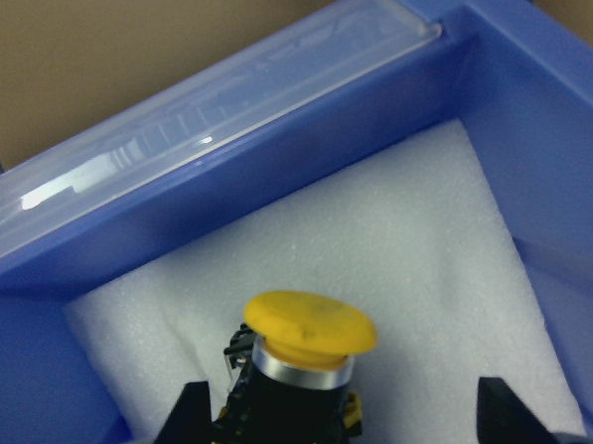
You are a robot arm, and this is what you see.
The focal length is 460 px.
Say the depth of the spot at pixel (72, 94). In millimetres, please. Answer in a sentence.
The spot at pixel (72, 94) is at a depth of 200 millimetres.

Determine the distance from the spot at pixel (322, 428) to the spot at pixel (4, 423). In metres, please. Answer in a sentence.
Measured in 3D, the distance from the spot at pixel (322, 428) to the spot at pixel (4, 423) is 0.096 metres.

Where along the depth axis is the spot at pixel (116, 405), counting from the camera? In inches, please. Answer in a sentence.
Along the camera's viewing axis, the spot at pixel (116, 405) is 7.4 inches out.

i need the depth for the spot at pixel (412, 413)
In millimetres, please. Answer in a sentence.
The spot at pixel (412, 413) lies at roughly 184 millimetres from the camera.

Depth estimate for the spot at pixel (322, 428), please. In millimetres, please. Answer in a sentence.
The range from the camera to the spot at pixel (322, 428) is 125 millimetres.

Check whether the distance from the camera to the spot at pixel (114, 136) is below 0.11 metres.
no

